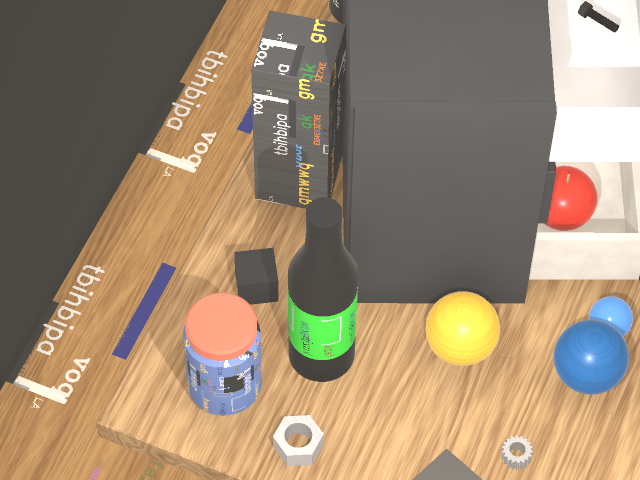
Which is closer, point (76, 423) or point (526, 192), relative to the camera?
point (526, 192)

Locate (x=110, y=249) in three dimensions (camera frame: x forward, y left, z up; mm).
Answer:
(2880, 275, -12)

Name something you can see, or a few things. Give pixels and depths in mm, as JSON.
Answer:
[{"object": "bottle", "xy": [322, 297], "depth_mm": 1847}, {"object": "jar", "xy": [222, 354], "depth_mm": 1855}]

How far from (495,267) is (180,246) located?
984 mm

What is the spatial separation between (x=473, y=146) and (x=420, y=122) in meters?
0.056

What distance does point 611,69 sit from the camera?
6.244 feet

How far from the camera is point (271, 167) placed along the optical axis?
2.021 m

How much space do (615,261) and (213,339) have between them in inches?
15.20

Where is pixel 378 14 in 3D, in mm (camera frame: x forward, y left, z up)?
(1817, -48, 187)

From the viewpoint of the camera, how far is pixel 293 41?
191.8 centimetres

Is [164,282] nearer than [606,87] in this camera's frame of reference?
No

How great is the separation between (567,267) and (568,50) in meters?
0.208

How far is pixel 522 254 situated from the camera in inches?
76.46

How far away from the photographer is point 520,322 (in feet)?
6.569

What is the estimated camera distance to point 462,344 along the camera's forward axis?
192.9 cm

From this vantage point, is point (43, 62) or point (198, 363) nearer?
point (198, 363)

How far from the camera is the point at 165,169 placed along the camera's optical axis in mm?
2949

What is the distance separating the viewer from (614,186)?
2067mm
